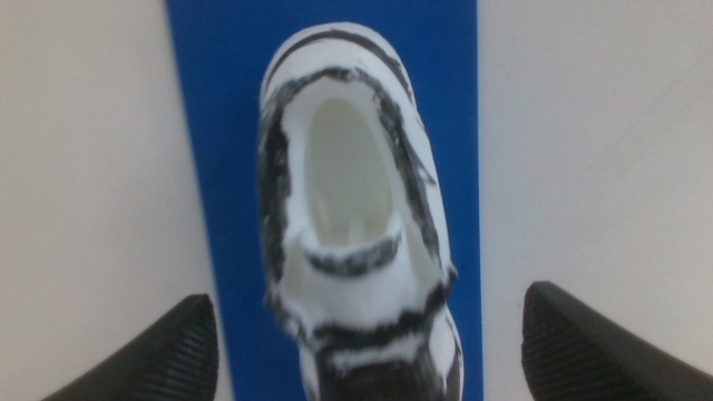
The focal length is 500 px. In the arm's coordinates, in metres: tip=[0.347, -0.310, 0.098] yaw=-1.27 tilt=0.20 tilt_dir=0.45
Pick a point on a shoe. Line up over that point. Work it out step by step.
Shoe: pixel (360, 272)
Going straight down, the gripper lands at: (373, 330)
Error right in the image ≈ -0.002 m
Error up in the image ≈ 0.013 m
Image right, in the arm's axes = (cos(yaw), sin(yaw)) = (cos(-1.27), sin(-1.27)) = (0.296, -0.955)
Image up, in the arm's axes = (-sin(yaw), cos(yaw)) = (0.955, 0.296)
Move = error right × image right + error up × image up = -0.002 × (0.296, -0.955) + 0.013 × (0.955, 0.296) = (0.012, 0.006) m
New position = tip + move = (0.347, -0.310) + (0.012, 0.006) = (0.359, -0.304) m
Distance to move = √(0.012² + 0.006²) = 0.013 m
Lined up to begin with (within 0.02 m)? 0.013 < 0.02, so yes
